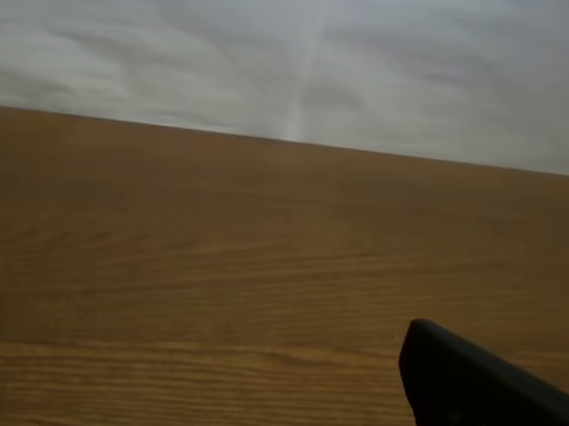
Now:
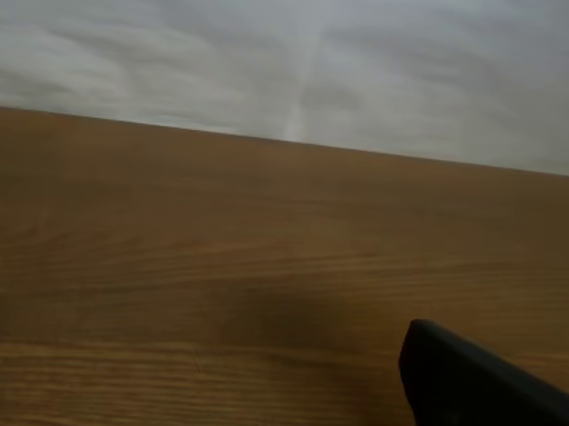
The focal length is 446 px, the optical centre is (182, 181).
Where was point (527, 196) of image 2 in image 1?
[526, 196]
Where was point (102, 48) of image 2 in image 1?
[102, 48]
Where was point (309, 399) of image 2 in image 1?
[310, 398]
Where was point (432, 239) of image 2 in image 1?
[432, 238]
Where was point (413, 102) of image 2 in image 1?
[413, 101]
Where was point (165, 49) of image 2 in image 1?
[165, 49]
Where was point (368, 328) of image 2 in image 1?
[368, 327]
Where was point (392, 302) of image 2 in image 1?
[393, 301]
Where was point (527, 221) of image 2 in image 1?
[527, 221]
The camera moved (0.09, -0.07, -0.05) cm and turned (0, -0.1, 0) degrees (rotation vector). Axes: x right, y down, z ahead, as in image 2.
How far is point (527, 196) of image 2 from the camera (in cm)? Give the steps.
In image 1: (526, 196)
Lens distortion: small
Without the rotation = (526, 196) rotated by (0, 0.1, 0) degrees = (527, 196)
Disparity in x = 527 − 527 = 0 px, too small to triangulate
Estimated depth ≈ 65.3 cm
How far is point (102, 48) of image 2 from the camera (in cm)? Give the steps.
In image 1: (102, 48)
Lens distortion: small
Without the rotation = (102, 48) rotated by (0, 0.1, 0) degrees = (103, 48)
Disparity in x = 103 − 102 = 1 px, too small to triangulate
Estimated depth ≈ 58.3 cm
